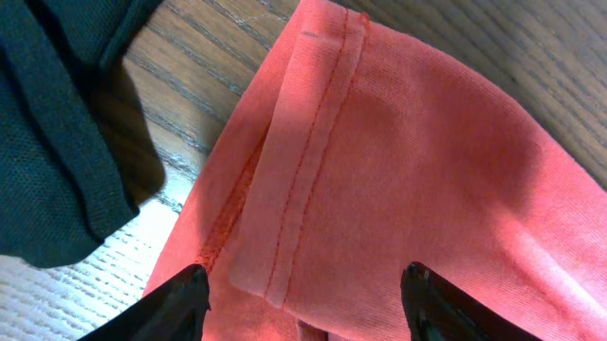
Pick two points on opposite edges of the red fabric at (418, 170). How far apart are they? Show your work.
True size: about 13.8 cm
Edge pixels: (204, 170), (582, 170)
Size in the image = 582 - 204 = 378 px
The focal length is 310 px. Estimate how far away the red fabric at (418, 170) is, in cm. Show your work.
Distance from the camera = focal length * true size / size in the image = 310 * 13.8 / 378 = 11.3 cm
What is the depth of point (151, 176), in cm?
10.3
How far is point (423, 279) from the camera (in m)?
0.080
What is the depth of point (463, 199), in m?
0.111
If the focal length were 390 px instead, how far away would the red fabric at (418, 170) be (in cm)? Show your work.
Distance from the camera = focal length * true size / size in the image = 390 * 13.8 / 378 = 14.2 cm
